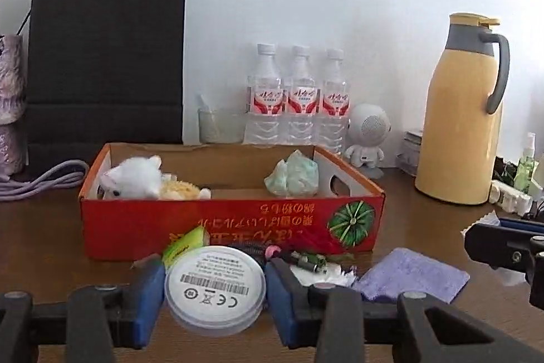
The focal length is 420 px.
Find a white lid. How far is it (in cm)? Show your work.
Location: (216, 284)
Edge pixels: (165, 290), (265, 290)
Apparent size = 265 - 165 = 100 px
Physical size ≈ 3.2 cm
Depth = focal length · physical size / apparent size = 420 · 3.2 / 100 = 13.4 cm
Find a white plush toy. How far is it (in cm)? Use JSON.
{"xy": [139, 178], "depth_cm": 39.3}
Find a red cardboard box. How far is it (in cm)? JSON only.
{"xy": [334, 221], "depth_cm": 42.6}
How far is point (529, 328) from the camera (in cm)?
28.7
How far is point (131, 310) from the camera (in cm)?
10.1
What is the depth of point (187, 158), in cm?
61.6
